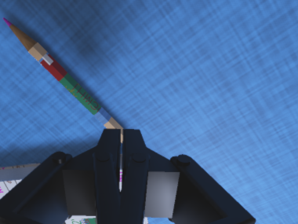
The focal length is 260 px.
- Now find how far the pencil at column 64, row 78 is from point column 200, row 1. Answer in cm. Round it.
= 7
- Estimate the distance between the camera and the pencil at column 64, row 78. Answer in cm. Round it.
= 13
- Distance of point column 171, row 40 from the lens in cm? Round it.
= 13
